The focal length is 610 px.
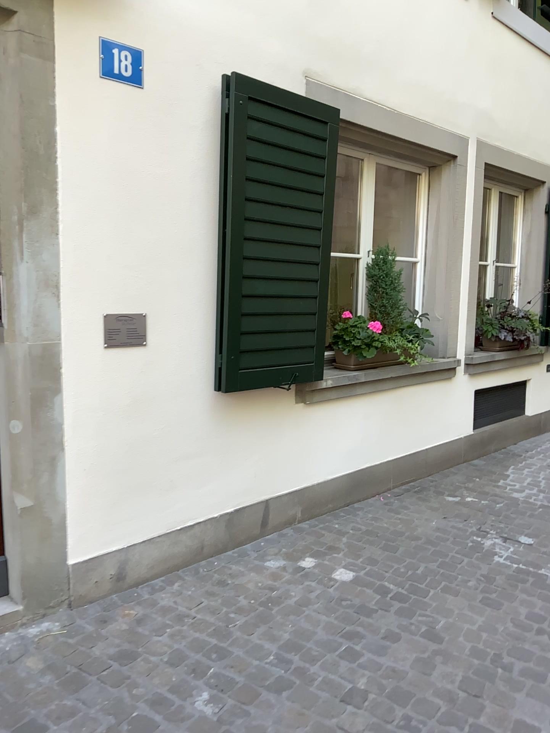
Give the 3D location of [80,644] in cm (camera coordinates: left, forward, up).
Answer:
(76, 240, -109)

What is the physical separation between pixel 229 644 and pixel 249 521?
39.2 inches

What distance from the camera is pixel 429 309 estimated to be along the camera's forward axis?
489 centimetres

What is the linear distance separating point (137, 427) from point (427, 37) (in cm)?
329

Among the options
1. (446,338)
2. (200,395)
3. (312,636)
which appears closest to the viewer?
(312,636)

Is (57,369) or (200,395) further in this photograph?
(200,395)

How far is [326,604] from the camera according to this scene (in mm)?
2761

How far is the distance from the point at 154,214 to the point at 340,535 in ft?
6.66

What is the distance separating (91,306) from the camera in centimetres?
258

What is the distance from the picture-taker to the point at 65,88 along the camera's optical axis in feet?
7.91

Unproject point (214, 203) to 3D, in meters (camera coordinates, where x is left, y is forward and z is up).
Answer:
(0.29, 2.95, 0.79)

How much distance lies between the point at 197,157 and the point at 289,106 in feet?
1.91

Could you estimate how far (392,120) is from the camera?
13.0 ft

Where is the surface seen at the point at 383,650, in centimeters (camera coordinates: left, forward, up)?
(-43, 244, -113)

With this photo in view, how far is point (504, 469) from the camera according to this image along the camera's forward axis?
4.74 metres

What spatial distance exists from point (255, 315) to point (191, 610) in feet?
4.68

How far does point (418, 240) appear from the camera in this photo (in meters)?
4.78

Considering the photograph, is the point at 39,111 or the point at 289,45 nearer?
the point at 39,111

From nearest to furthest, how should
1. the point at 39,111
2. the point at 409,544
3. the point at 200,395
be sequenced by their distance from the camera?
the point at 39,111 < the point at 200,395 < the point at 409,544

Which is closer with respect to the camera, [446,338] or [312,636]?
[312,636]

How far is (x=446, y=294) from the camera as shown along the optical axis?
193 inches

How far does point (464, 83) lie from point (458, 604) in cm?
365

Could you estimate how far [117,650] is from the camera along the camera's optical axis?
2370mm
